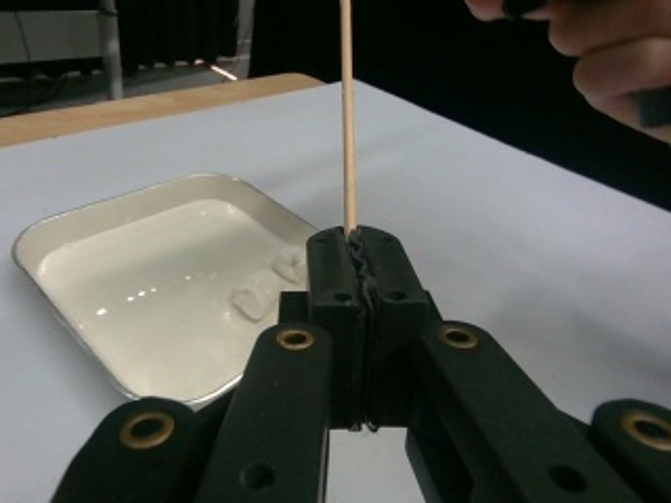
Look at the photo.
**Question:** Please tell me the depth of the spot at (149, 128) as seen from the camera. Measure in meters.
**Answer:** ~0.393 m

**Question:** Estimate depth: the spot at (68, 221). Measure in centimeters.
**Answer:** ~25.2 cm

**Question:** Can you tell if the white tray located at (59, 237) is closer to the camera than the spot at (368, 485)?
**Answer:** no

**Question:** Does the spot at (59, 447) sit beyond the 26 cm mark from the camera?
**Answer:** no

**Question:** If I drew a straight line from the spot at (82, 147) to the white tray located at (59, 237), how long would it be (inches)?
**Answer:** ~5.1 in

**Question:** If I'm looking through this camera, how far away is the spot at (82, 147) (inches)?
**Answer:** ~13.6 in

